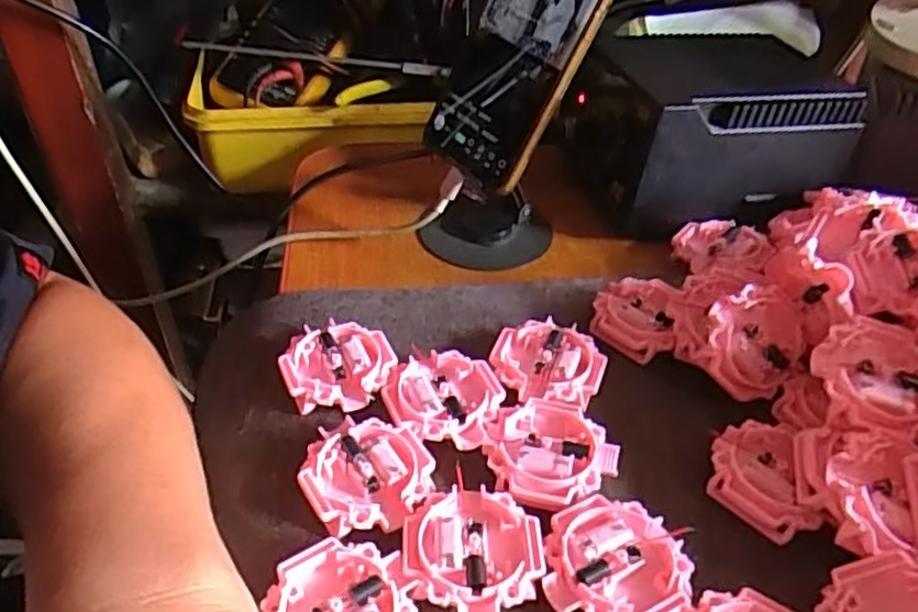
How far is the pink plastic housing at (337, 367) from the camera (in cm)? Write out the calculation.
Opposite edges: (277, 363), (398, 363)
Real span ≈ 5.8 cm
Apparent span = 398 - 277 = 121 px
Focal length ≈ 730 px
Depth = focal length × real span / apparent span = 730 × 5.8 / 121 = 35.0 cm
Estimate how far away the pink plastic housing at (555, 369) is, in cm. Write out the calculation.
Opposite edges: (488, 360), (607, 360)
Real span ≈ 5.8 cm
Apparent span = 607 - 488 = 119 px
Depth = focal length × real span / apparent span = 730 × 5.8 / 119 = 35.6 cm
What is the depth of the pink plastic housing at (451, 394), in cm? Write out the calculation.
Opposite edges: (382, 388), (482, 441)
Real span ≈ 5.2 cm
Apparent span = √((482 - 382)² + (441 - 388)²) = 113 px
Depth = focal length × real span / apparent span = 730 × 5.2 / 113 = 33.6 cm
